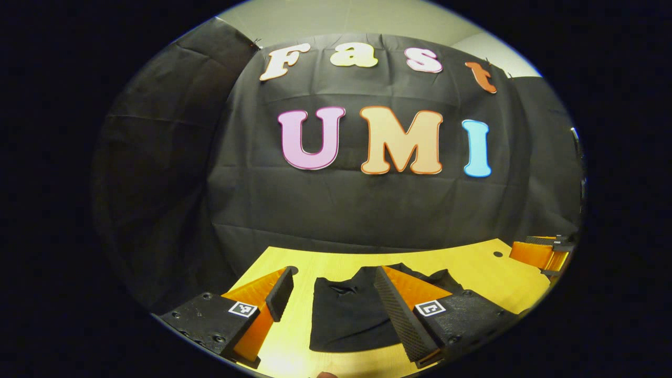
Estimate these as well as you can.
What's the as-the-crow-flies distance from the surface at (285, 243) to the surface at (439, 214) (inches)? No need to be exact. 27 in
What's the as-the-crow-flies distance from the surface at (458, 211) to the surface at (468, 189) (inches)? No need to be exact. 5 in
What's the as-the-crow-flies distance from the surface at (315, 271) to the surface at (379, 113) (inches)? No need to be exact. 26 in
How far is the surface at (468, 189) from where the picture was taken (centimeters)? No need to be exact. 55 cm
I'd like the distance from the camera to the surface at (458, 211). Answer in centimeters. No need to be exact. 58 cm
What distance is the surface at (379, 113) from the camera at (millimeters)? 556 mm
